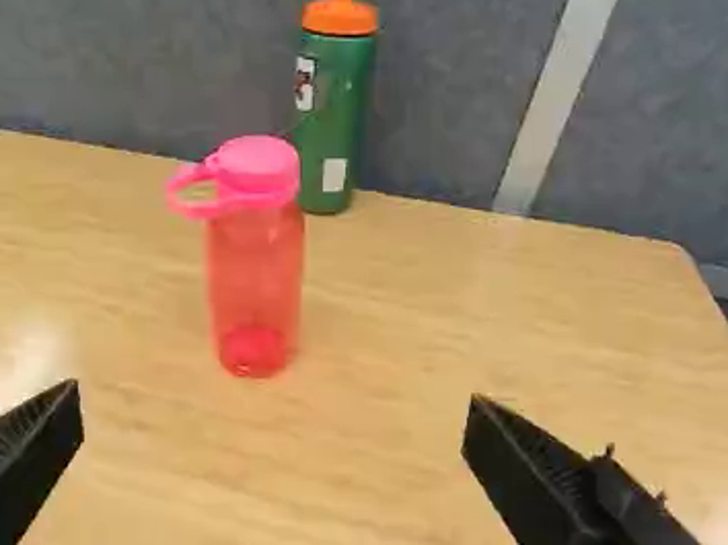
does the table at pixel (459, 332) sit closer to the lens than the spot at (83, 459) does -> no
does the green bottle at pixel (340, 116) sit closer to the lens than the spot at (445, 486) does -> no
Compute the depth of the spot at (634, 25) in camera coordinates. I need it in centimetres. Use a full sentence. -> Seen from the camera, the spot at (634, 25) lies at a depth of 52.2 cm.
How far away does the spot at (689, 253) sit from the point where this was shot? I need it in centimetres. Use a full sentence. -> The distance from the camera to the spot at (689, 253) is 66.2 cm.
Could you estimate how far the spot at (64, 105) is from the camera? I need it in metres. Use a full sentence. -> From where the picture was taken, the spot at (64, 105) is about 0.620 m away.
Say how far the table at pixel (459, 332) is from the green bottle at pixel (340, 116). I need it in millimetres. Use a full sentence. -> Measured point to point, the table at pixel (459, 332) and the green bottle at pixel (340, 116) are 236 mm apart.
